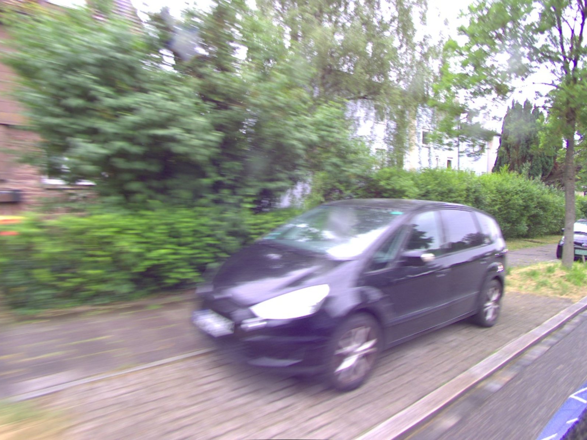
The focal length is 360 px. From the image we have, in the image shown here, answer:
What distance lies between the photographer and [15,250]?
4.82 meters

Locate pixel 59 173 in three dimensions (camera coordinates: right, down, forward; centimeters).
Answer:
(-383, -74, 592)

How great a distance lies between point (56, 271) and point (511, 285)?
323 inches

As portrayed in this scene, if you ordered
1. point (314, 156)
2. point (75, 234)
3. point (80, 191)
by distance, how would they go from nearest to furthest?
1. point (75, 234)
2. point (80, 191)
3. point (314, 156)

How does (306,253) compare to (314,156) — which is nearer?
(306,253)

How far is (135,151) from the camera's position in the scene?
524 cm

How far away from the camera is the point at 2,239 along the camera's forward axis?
4844 mm

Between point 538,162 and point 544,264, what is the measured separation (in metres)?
16.6

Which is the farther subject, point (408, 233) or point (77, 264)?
point (77, 264)

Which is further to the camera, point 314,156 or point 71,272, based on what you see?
point 314,156

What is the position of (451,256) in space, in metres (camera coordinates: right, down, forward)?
(1.75, 0.39, 4.07)

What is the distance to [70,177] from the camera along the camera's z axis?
5870 mm

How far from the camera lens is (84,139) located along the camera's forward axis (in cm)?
544

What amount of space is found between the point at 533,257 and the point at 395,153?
5581 millimetres

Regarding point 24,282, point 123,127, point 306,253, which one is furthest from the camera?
point 123,127

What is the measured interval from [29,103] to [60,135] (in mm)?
615

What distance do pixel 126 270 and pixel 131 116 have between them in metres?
2.13

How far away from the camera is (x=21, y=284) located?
4581mm

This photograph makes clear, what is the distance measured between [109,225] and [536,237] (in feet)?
77.6

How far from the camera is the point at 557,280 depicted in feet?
25.8

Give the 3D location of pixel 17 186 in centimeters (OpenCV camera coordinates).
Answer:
(-810, -95, 1060)

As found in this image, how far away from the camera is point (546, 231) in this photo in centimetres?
2418

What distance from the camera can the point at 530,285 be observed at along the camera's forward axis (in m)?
7.70
